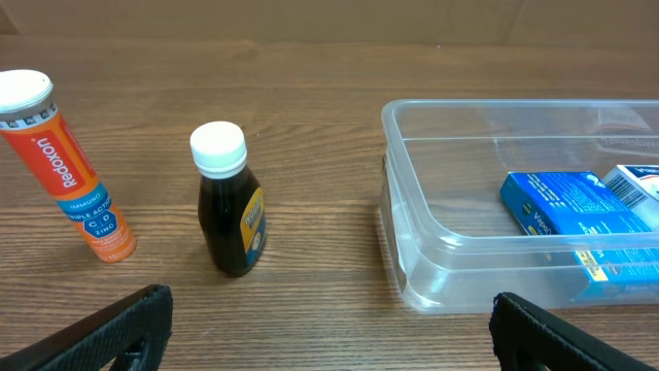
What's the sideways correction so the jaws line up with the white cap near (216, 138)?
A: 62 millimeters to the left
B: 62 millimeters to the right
A

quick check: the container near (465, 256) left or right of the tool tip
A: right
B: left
A

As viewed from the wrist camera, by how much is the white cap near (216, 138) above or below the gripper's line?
15 millimeters up

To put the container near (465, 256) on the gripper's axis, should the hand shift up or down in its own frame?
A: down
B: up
A

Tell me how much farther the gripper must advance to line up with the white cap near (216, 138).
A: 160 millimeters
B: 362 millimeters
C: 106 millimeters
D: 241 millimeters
C

